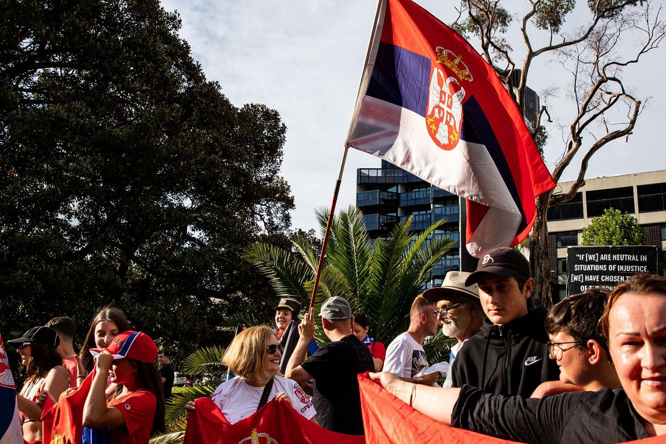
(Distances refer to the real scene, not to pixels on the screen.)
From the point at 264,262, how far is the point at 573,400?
1238cm

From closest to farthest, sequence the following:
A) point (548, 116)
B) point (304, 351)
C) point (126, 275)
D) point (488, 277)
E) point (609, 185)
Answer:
point (488, 277) → point (304, 351) → point (126, 275) → point (548, 116) → point (609, 185)

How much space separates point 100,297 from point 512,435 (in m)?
14.2

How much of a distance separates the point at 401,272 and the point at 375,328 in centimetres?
127

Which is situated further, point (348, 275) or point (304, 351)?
point (348, 275)

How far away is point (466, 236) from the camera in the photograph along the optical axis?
589 cm

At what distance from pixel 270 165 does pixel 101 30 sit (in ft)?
20.4

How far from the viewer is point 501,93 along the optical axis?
228 inches

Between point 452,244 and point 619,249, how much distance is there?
375cm

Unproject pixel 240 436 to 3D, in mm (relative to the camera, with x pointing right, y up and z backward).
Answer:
(-606, -1408, -4521)

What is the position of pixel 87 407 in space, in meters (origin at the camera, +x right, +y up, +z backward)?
(-1.38, -1.05, -3.94)

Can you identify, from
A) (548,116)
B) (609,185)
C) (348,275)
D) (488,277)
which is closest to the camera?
(488,277)

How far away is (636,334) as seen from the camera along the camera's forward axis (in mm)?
1944

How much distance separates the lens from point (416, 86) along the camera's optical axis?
5776 mm

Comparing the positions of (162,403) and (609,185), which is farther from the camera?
(609,185)

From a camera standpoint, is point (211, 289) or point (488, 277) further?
point (211, 289)

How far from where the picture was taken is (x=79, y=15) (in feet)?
54.3

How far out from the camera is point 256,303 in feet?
58.7

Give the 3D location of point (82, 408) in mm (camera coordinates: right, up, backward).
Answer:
(-1509, -1127, -4220)

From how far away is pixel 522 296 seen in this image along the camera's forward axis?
3638 mm

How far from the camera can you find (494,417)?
8.31 feet

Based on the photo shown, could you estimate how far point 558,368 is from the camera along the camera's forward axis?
3338 millimetres

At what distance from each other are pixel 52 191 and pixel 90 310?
2828 mm
